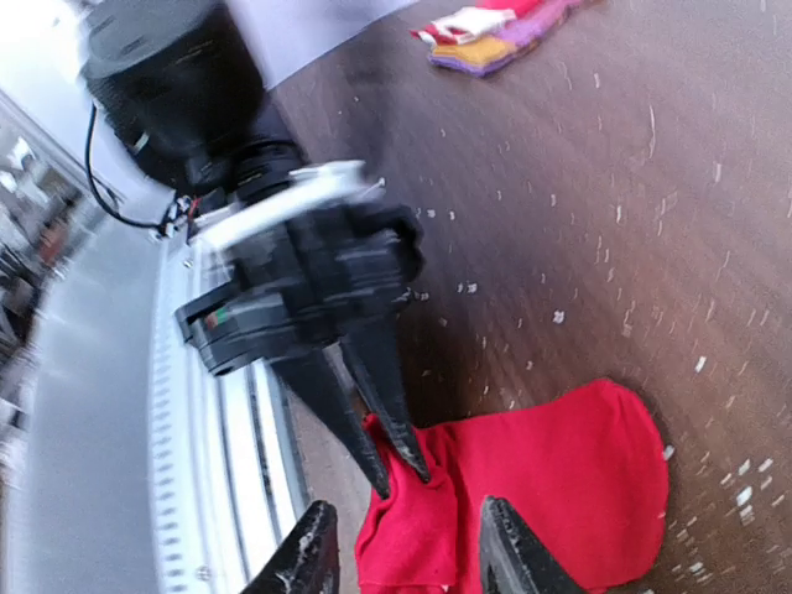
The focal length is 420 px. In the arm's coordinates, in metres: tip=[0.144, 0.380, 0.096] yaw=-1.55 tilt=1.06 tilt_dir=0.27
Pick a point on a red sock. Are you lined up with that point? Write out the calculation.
Red sock: at (576, 460)
Spot straight below the gripper: (490, 527)
Gap right in the image ≈ 0.039 m
Gap up in the image ≈ 0.021 m
Image right, in the arm's axes = (cos(yaw), sin(yaw)) = (cos(-1.55), sin(-1.55)) = (0.021, -1.000)
Image up, in the arm's axes = (-sin(yaw), cos(yaw)) = (1.000, 0.021)
Move = gap right × image right + gap up × image up = 0.039 × (0.021, -1.000) + 0.021 × (1.000, 0.021) = (0.022, -0.039) m
Goal = tip + move = (0.144, 0.380) + (0.022, -0.039) = (0.166, 0.341) m
Distance to move = √(0.022² + (-0.039)²) = 0.045 m
Lined up (within 0.02 m)? 0.045 ≥ 0.02, so no
